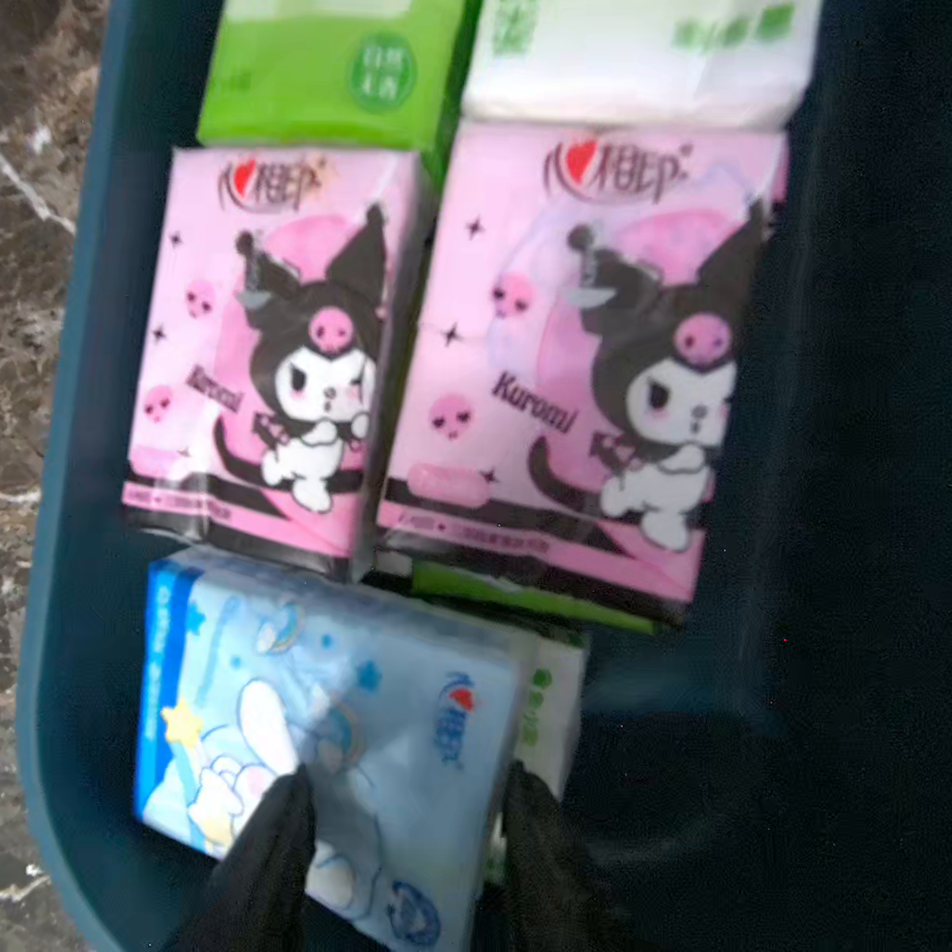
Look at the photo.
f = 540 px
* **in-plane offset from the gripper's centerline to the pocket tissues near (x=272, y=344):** left: 2 centimetres and up: 7 centimetres
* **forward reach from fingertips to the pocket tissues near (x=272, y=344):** 3 centimetres
